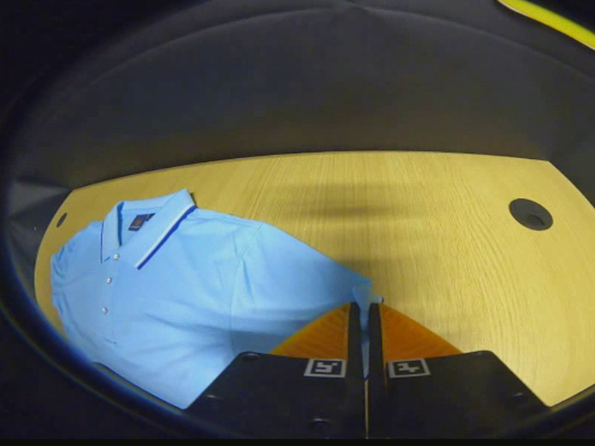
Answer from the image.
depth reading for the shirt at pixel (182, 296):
19 cm
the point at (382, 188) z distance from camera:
24 cm
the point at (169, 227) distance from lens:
24 cm
